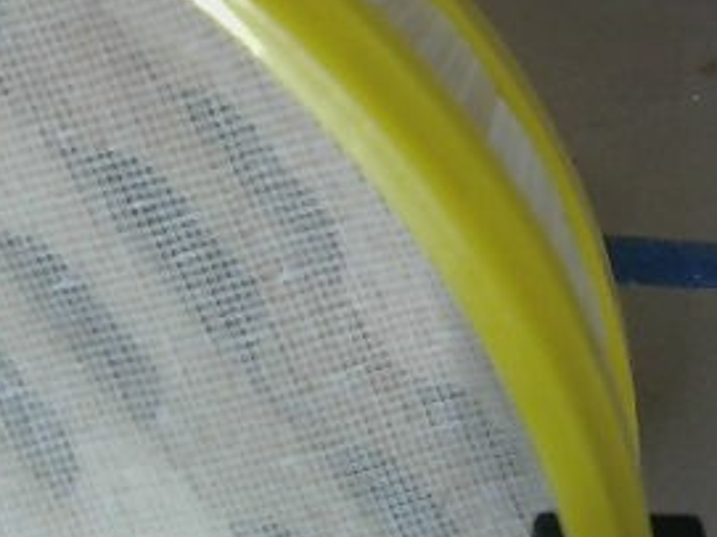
The camera sees the spot at (466, 3) at a depth of 156 mm.
Between the spot at (546, 281) and the spot at (70, 358), the one lying at greater depth is the spot at (70, 358).
Of the spot at (583, 456) and the spot at (35, 411), the shallower in depth is the spot at (583, 456).
When the spot at (609, 1) and the spot at (128, 331) are compared by distance to the camera, the closer is the spot at (128, 331).
The segment joining the spot at (466, 3) and the spot at (35, 411) has a length of 78 mm.
